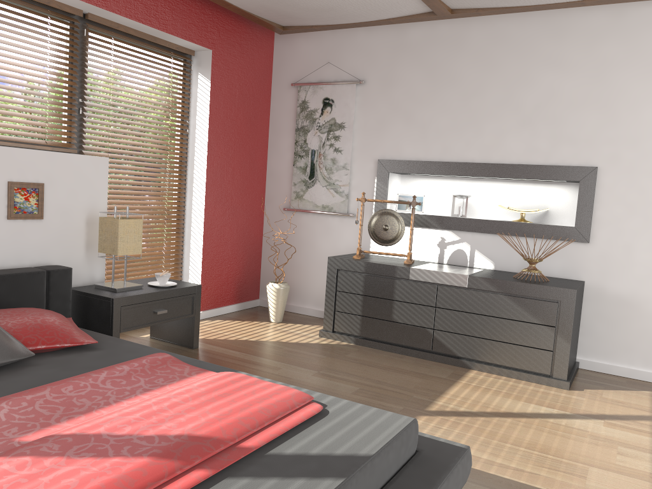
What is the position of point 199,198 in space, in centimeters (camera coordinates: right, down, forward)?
(-100, -36, 445)

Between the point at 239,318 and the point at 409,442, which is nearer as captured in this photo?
the point at 409,442

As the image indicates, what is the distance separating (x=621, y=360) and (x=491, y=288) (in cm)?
104

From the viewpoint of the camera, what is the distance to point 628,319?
3717 mm

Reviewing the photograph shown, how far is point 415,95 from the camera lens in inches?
172

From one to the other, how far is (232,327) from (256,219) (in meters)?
1.12

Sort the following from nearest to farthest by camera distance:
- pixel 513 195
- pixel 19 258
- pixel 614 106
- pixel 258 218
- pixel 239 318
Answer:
pixel 19 258, pixel 614 106, pixel 513 195, pixel 239 318, pixel 258 218

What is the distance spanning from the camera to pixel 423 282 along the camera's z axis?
384 centimetres

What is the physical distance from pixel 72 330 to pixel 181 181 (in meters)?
2.09

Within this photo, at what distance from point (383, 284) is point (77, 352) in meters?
2.12

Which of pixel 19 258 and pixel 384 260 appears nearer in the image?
pixel 19 258

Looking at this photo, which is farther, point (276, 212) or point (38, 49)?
point (276, 212)

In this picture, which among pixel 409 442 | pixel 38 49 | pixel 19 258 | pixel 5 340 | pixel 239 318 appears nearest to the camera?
pixel 409 442

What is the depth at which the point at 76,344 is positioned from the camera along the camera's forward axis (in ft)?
8.10

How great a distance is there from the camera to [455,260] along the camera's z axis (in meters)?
4.27

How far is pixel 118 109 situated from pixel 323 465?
10.1ft

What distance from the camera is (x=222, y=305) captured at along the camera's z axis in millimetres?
4753

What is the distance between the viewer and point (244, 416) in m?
1.78

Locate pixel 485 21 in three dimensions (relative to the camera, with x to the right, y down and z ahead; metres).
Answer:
(1.15, -1.61, 4.08)

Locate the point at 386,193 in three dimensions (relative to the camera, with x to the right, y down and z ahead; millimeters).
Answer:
(481, -404, 4511)

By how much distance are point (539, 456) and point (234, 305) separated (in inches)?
118

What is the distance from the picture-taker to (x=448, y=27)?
422 cm

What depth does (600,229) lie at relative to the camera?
149 inches
